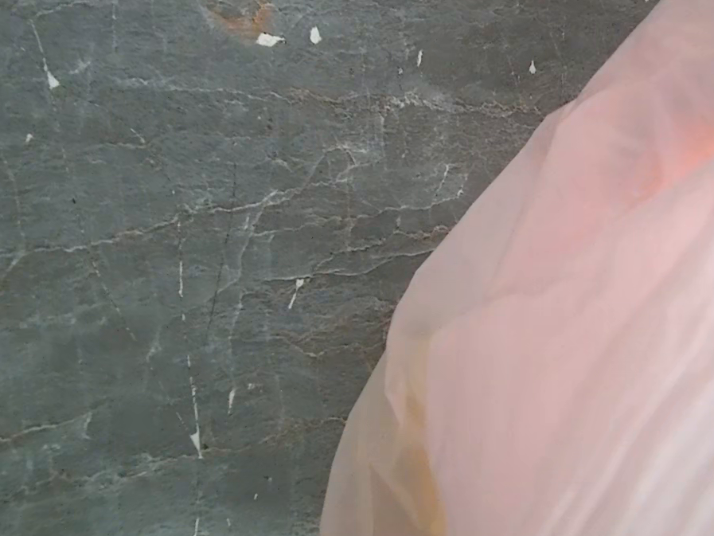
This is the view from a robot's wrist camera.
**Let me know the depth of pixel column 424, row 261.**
approx. 16.8 cm

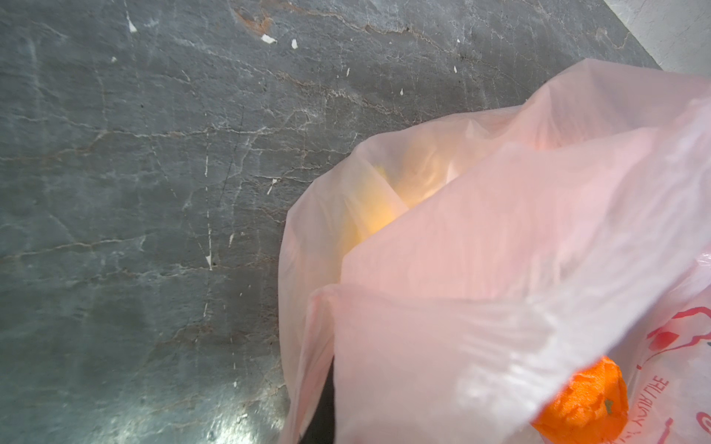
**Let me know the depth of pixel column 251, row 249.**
approx. 12.3 cm

